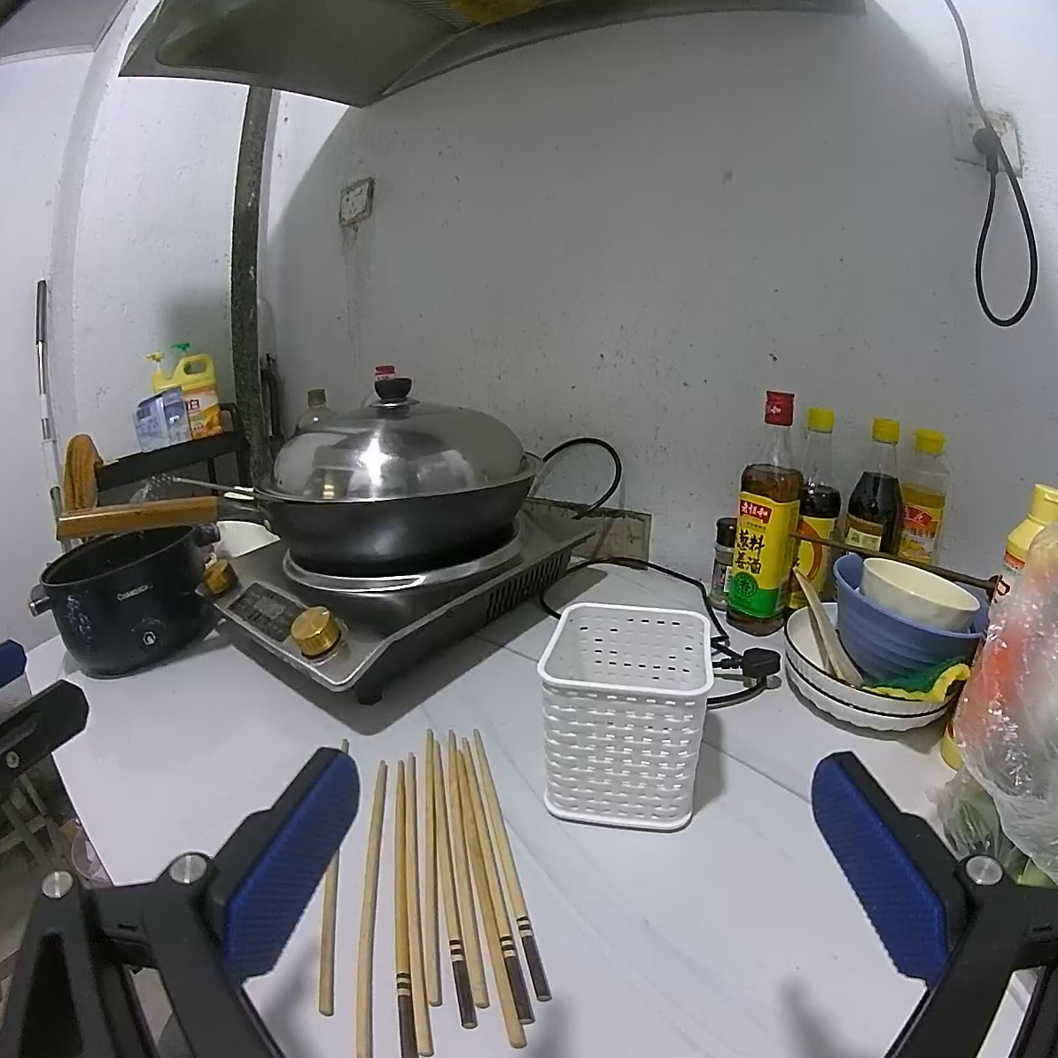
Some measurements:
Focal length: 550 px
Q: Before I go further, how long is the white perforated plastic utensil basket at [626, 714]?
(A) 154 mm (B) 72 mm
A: A
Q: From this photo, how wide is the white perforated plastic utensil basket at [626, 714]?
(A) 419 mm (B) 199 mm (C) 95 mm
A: C
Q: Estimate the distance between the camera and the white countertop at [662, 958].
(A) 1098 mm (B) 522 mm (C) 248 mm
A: C
